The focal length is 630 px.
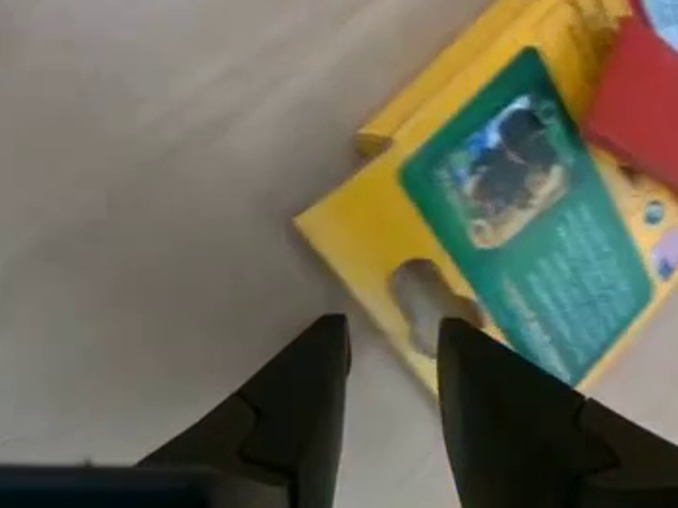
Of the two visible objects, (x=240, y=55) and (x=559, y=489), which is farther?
(x=240, y=55)

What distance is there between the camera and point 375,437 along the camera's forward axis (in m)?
0.116

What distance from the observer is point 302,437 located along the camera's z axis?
6.5 cm

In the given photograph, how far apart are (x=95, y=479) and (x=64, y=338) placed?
58 millimetres

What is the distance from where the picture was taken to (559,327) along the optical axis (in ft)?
0.391

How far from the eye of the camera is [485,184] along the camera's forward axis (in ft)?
0.344

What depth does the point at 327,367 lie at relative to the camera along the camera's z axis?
0.272ft

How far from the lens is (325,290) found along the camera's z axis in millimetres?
104

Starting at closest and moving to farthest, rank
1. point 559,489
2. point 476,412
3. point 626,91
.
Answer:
1. point 559,489
2. point 476,412
3. point 626,91

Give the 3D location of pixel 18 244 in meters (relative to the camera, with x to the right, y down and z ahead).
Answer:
(-0.043, -0.001, 0.082)

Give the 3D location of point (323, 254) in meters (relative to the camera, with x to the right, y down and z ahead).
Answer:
(-0.003, 0.000, 0.100)

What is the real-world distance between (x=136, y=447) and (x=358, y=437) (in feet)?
0.129

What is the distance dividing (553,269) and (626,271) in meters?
0.020

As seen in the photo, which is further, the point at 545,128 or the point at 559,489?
the point at 545,128

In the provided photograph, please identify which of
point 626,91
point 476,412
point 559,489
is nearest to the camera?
point 559,489

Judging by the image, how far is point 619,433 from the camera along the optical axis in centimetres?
6.6

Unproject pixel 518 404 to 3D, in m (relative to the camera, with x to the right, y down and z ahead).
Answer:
(0.021, 0.017, 0.073)

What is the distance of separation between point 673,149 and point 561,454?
7.6 cm

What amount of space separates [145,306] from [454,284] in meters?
0.051

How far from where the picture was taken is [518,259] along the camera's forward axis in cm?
11.1

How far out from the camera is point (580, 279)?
119 mm

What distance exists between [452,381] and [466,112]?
0.042m
